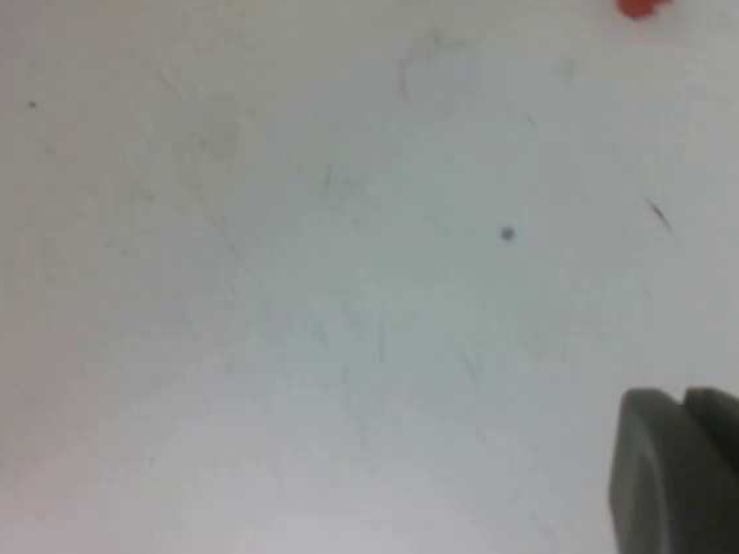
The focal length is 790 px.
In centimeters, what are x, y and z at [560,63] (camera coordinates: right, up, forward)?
(5.1, 5.8, 21.7)

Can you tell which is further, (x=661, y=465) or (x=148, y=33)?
(x=148, y=33)

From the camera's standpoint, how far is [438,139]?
21.9 centimetres

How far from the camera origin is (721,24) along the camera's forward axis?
21.8cm

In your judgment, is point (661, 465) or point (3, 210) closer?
point (661, 465)

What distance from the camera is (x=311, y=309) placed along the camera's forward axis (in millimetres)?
226

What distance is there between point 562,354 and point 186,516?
0.12 metres

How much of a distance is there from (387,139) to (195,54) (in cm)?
5.5

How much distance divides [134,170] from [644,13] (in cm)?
14.4

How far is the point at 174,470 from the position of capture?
0.23 m

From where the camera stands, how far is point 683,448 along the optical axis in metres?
0.09

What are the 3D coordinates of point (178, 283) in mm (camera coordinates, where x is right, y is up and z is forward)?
(-54, -2, 223)

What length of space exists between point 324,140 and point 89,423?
0.350 ft

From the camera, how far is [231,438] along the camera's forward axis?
0.23 meters

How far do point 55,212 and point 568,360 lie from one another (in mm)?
150

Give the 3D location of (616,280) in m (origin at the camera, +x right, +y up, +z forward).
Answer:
(0.071, -0.001, 0.229)

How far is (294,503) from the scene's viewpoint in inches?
9.35

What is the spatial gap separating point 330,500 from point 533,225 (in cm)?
10.2

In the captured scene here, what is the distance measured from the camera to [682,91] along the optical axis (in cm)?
22.0

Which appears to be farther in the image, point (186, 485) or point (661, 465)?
point (186, 485)

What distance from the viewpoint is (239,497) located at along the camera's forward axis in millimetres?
236
